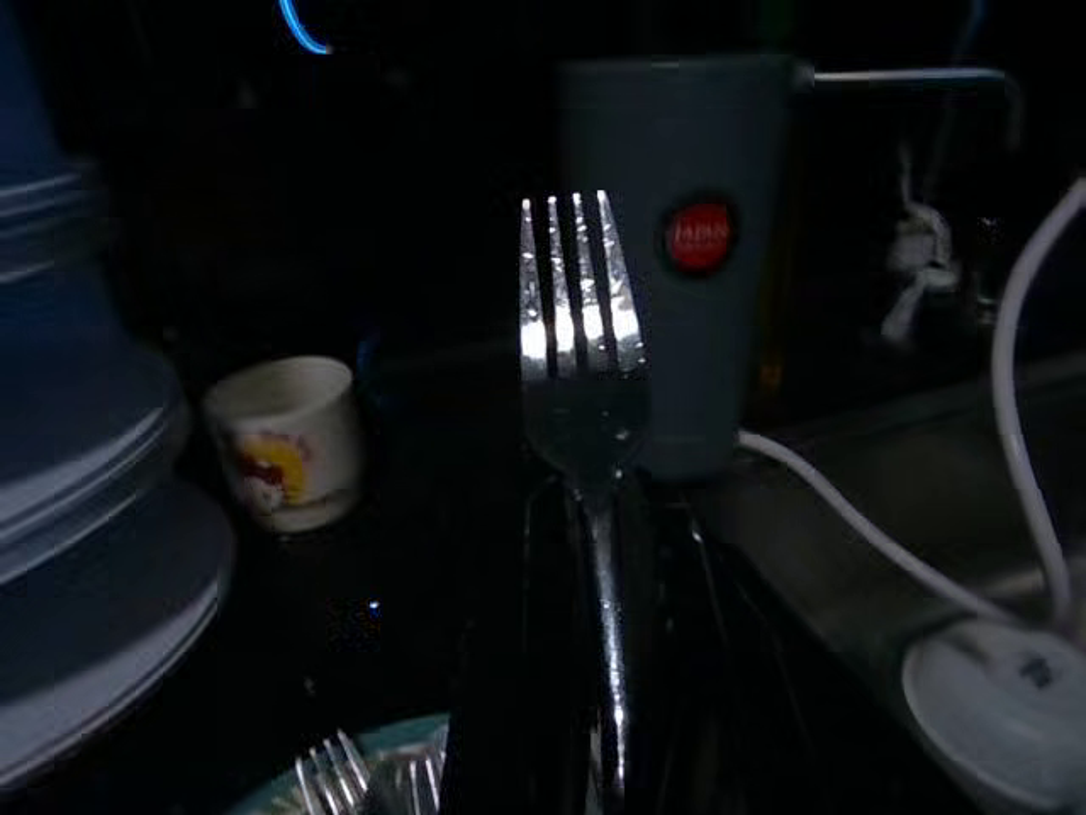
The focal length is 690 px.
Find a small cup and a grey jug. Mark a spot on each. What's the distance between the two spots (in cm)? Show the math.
Small cup: pixel (287, 442), depth: about 39.7 cm
Grey jug: pixel (679, 257), depth: about 37.9 cm
Gap in the image plane: about 24.4 cm
Depth gap = 39.7 - 37.9 = 1.8 cm
Total distance = sqrt(gap in the image plane^2 + depth gap^2) = sqrt(24.4^2 + 1.8^2) = 24.5 cm
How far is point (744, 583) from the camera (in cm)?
7.4
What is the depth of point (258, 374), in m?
0.43
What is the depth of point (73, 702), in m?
0.28
